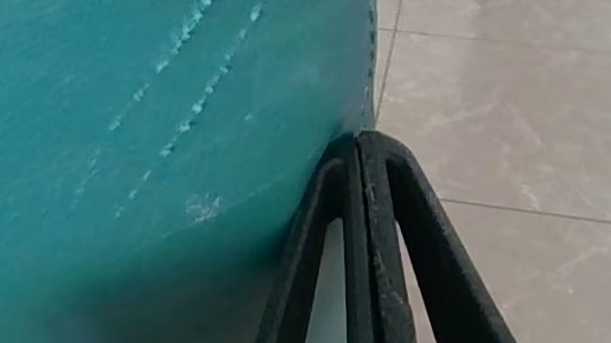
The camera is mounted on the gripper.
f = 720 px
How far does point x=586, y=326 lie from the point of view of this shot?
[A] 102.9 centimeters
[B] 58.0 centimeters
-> A
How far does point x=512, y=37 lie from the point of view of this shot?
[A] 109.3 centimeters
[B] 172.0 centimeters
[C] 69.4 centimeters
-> B
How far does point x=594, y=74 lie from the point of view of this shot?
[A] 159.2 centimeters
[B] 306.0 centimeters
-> A
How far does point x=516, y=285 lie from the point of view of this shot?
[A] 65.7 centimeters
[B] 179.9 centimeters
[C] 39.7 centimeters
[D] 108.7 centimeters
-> D
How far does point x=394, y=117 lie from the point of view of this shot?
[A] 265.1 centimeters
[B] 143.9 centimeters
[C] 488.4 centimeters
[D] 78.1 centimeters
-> B
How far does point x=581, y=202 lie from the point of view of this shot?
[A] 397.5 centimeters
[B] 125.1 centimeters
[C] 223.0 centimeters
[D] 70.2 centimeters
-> B
